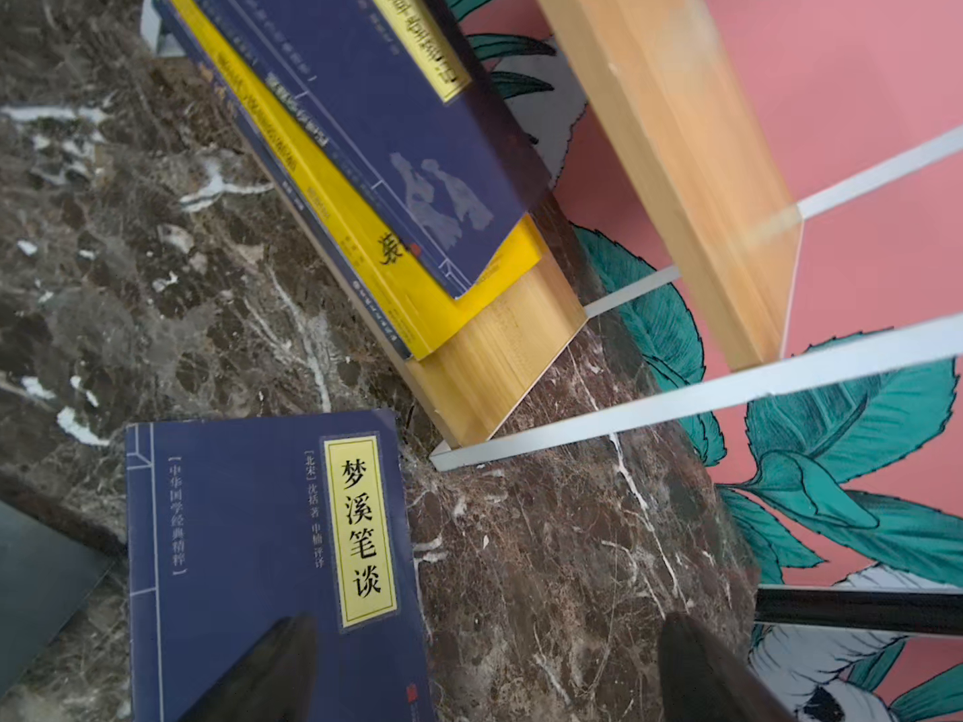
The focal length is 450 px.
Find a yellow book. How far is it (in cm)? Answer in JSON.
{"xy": [424, 316], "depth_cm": 25.9}
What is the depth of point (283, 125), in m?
0.23
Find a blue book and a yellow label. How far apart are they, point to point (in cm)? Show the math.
Blue book: pixel (268, 529), depth: about 22.6 cm
Yellow label: pixel (362, 541), depth: about 25.2 cm
Gap across the image: about 4.2 cm
Depth gap = 25.2 - 22.6 = 2.6 cm
Straight-line distance = sqrt(gap across the image^2 + depth gap^2) = sqrt(4.2^2 + 2.6^2) = 4.9 cm
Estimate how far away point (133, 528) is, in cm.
19.5
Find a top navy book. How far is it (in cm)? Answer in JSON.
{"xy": [348, 39], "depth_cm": 24.2}
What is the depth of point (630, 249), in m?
0.51
